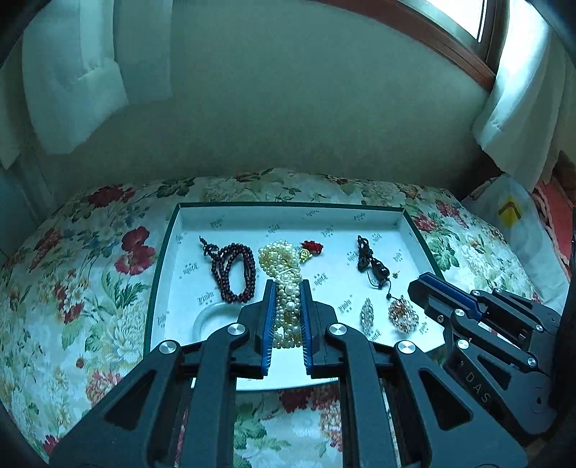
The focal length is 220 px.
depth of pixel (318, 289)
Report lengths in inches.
about 9.5 inches
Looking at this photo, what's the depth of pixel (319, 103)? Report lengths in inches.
about 14.9 inches
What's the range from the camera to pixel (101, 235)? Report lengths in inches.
about 10.3 inches
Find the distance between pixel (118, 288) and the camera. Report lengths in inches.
about 7.9 inches
